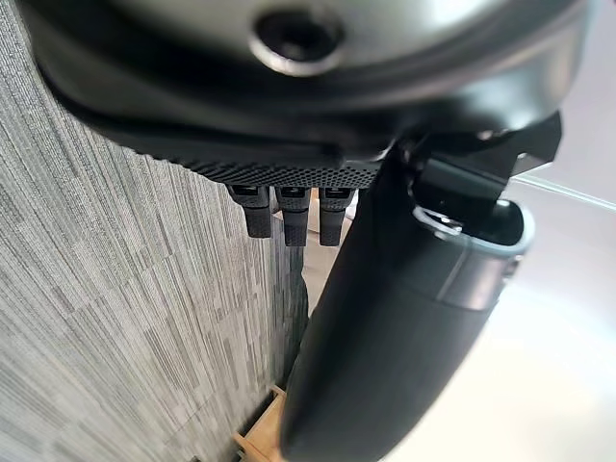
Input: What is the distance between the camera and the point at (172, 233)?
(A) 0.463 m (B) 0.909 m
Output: B
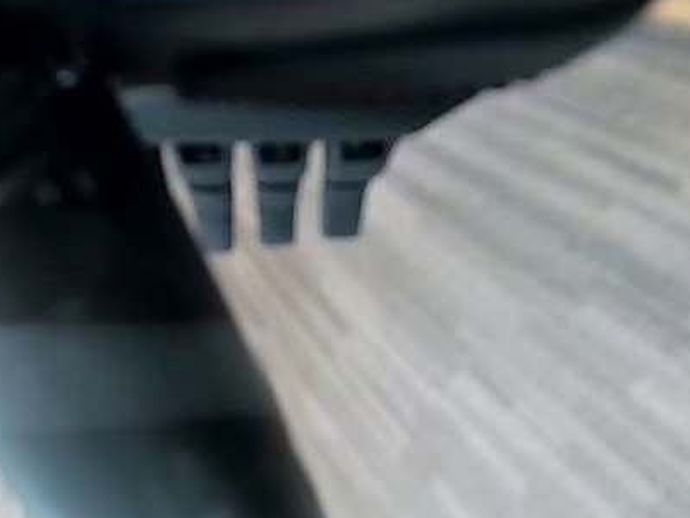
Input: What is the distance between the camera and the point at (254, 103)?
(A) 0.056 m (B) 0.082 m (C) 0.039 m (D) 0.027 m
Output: B
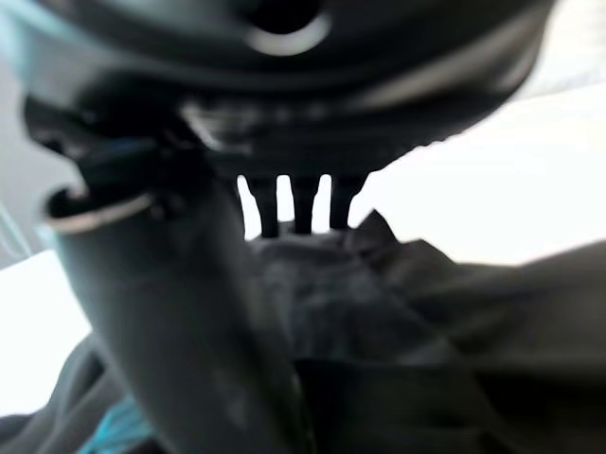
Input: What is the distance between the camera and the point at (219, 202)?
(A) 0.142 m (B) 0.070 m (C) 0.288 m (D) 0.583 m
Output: B
